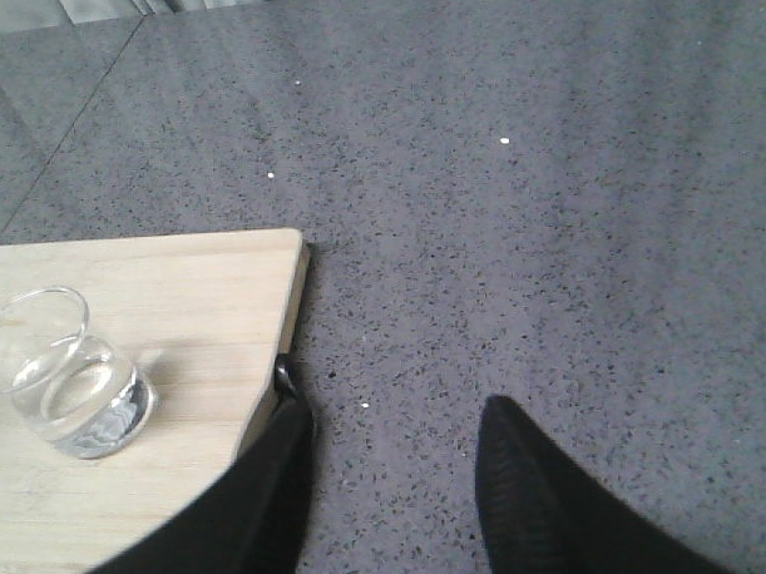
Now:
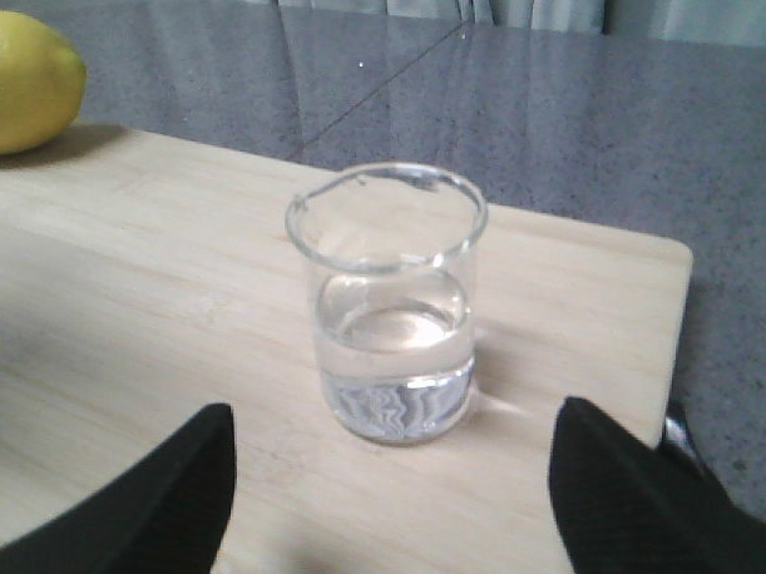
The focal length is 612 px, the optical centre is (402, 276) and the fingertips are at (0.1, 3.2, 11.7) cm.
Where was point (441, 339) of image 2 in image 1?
[108, 377]
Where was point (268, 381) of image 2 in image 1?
[16, 444]
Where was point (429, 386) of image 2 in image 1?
[111, 416]
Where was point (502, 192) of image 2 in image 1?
[186, 207]
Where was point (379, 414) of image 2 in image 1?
[88, 442]
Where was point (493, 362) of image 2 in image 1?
[167, 372]
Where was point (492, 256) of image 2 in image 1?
[163, 285]
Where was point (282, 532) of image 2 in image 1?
[43, 535]
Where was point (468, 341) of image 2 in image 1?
[125, 371]
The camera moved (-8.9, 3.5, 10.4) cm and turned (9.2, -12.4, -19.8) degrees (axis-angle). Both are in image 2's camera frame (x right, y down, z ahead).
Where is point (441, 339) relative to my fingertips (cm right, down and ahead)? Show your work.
Match in image 1: (108, 377)
Lens distortion: small
Corrected for the turn = (108, 377) rotated by (-9.2, 12.4, 19.8) degrees = (219, 388)
Disparity in x = 219 - 441 = -222 px
Pixels from centre = 219 - 402 = -183 px
Depth = (focal length * move right - pixels from centre * move ahead) / disparity = (612 * (-8.9) - (-183) * 10.4) / (-222) = (-5446.8 - (-1903.2)) / (-222) = -3543.6 / (-222) = 16.0 cm
Right of the camera = (x - centre x) * depth / focal length = (441 - 402) * 16.0 / 612 = 1.0 cm
Down from the camera = (y - centre y) * depth / focal length = (339 - 276) * 16.0 / 612 = 1.6 cm
From the fingertips = (right, down, depth) - fingertips = (1.0, 1.6, 16.0) - (0.1, 3.2, 11.7) = (0.9, -1.6, 4.3) cm
Is that point where the fingertips would close? no
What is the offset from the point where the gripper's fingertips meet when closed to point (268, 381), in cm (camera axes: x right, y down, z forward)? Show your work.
Match in image 1: (16, 444)
Lens distortion: small
Corrected for the turn = (16, 444) rotated by (-9.2, 12.4, 19.8) degrees = (123, 416)
Disparity in x = 123 - 268 = -145 px
Pixels from centre = 123 - 402 = -279 px
Depth = (focal length * move right - pixels from centre * move ahead) / disparity = (612 * (-8.9) - (-279) * 10.4) / (-145) = (-5446.8 - (-2901.6)) / (-145) = -2545.2 / (-145) = 17.6 cm
Right of the camera = (x - centre x) * depth / focal length = (268 - 402) * 17.6 / 612 = -3.9 cm
Down from the camera = (y - centre y) * depth / focal length = (381 - 276) * 17.6 / 612 = 3.0 cm
From the fingertips = (right, down, depth) - fingertips = (-3.9, 3.0, 17.6) - (0.1, 3.2, 11.7) = (-4.0, -0.2, 5.9) cm
Is that point where the fingertips would close? no
